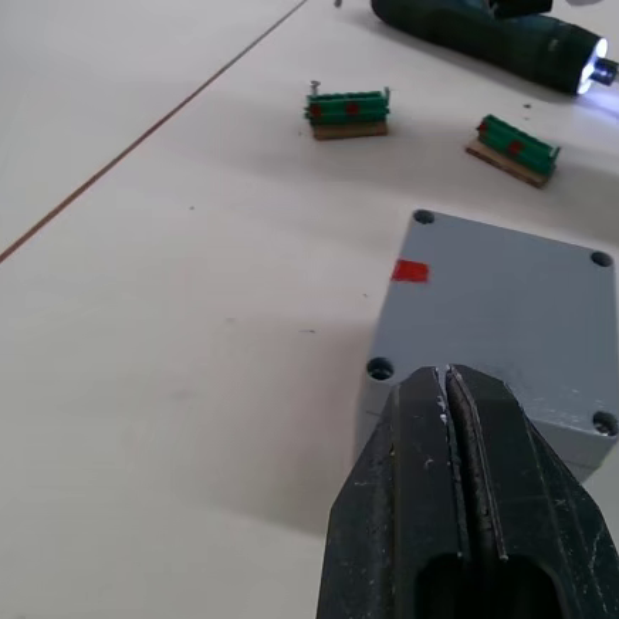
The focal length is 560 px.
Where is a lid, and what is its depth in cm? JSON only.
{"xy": [510, 307], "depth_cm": 17.2}
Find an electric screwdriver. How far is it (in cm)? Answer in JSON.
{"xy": [489, 30], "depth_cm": 36.7}
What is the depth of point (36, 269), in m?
0.24
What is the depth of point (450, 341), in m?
0.16
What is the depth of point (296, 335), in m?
0.22
